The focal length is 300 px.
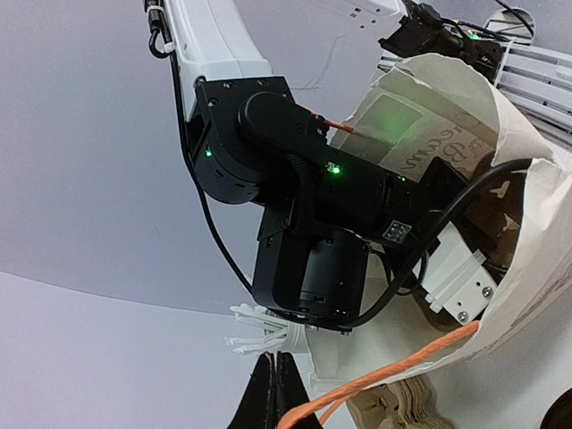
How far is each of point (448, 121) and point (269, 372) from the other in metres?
0.206

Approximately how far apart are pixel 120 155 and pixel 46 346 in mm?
466

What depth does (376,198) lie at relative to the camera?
0.658 feet

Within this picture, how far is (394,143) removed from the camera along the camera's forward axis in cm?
22.5

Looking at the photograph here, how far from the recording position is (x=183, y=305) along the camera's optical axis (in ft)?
2.571

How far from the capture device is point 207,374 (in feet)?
2.116

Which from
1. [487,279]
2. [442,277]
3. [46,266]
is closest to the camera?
[487,279]

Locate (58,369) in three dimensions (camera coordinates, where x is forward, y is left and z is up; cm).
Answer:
(47.2, 47.1, -34.4)

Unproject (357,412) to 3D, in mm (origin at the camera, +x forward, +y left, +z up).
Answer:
(351, -113, -284)

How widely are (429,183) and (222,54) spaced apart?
0.193 m

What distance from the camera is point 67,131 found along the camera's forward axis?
0.490 metres

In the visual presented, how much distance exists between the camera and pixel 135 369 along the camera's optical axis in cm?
57.2

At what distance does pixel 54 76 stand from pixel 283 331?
2.039ft

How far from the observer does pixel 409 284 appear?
22.5cm

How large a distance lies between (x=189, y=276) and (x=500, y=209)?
684 millimetres

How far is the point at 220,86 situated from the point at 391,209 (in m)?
0.139

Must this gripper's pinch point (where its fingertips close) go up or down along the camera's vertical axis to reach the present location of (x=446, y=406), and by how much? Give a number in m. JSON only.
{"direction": "down", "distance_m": 0.215}

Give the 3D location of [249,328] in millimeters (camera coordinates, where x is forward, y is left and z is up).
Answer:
(834, 80, -344)

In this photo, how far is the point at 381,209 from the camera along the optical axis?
0.662 ft

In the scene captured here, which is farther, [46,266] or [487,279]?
[46,266]

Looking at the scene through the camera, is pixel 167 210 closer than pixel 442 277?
No

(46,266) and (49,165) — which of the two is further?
(46,266)

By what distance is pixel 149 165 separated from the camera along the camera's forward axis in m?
0.573

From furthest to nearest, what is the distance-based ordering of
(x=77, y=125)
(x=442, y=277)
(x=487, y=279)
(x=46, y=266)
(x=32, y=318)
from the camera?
1. (x=46, y=266)
2. (x=32, y=318)
3. (x=77, y=125)
4. (x=442, y=277)
5. (x=487, y=279)

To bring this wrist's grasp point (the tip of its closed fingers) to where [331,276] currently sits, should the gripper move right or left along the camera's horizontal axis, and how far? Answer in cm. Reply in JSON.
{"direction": "right", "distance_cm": 3.2}

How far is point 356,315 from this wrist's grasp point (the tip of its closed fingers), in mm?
99

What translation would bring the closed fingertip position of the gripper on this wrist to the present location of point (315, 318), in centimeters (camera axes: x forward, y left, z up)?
(7.8, -2.3, -1.2)
